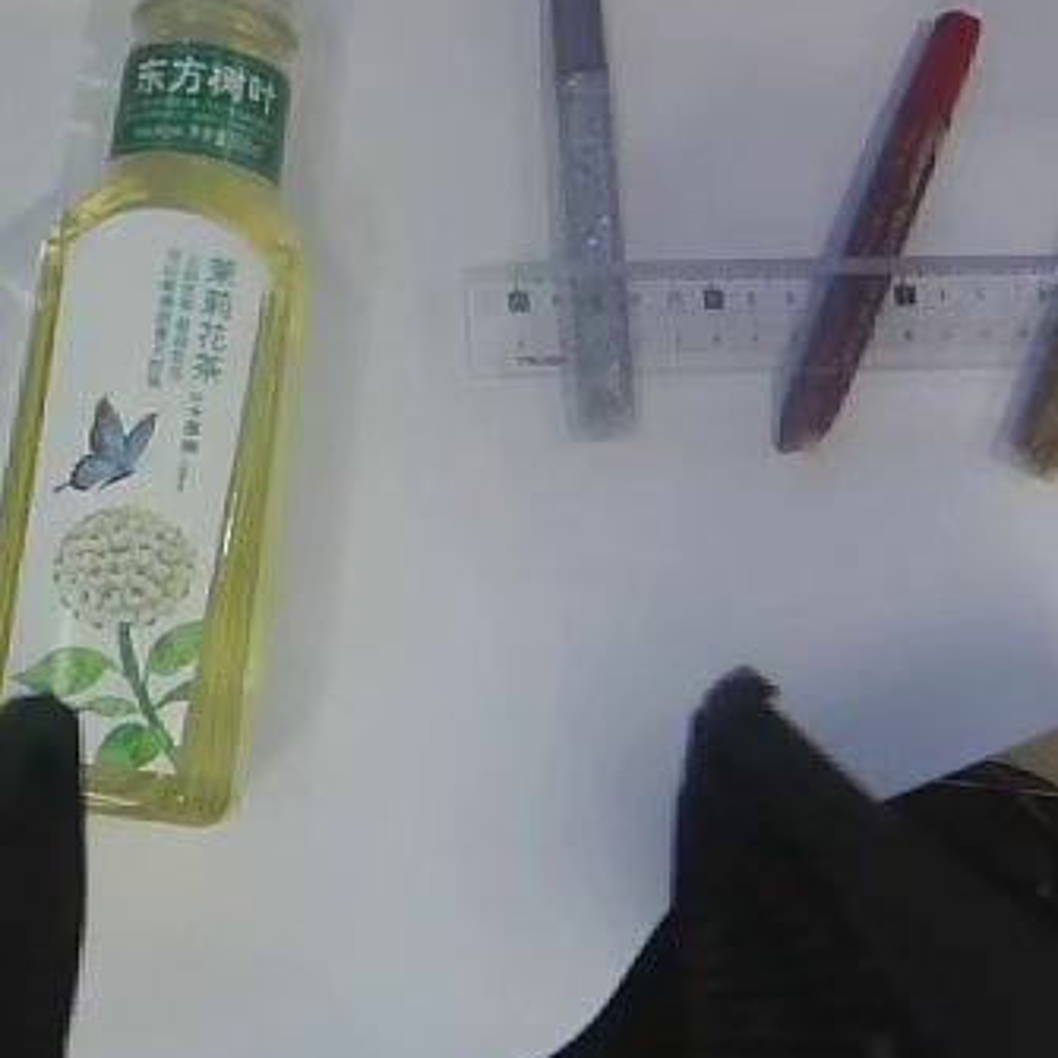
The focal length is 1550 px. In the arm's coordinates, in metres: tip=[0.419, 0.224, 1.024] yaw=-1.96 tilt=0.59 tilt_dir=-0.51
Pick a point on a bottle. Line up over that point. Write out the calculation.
Bottle: pixel (150, 424)
Where the gripper would land: (277, 757)
Offset right in the image ≈ -0.030 m
Offset up in the image ≈ 0.069 m
Image right, in the arm's axes = (cos(yaw), sin(yaw)) = (cos(-1.96), sin(-1.96)) = (-0.379, -0.925)
Image up, in the arm's axes = (-sin(yaw), cos(yaw)) = (0.925, -0.379)
Move = offset right × image right + offset up × image up = -0.030 × (-0.379, -0.925) + 0.069 × (0.925, -0.379) = (0.075, 0.002) m
Target = tip + move = (0.419, 0.224) + (0.075, 0.002) = (0.494, 0.226) m
Distance to move = √(0.075² + 0.002²) = 0.075 m
Already lined up (within 0.02 m)? 0.075 ≥ 0.02, so no
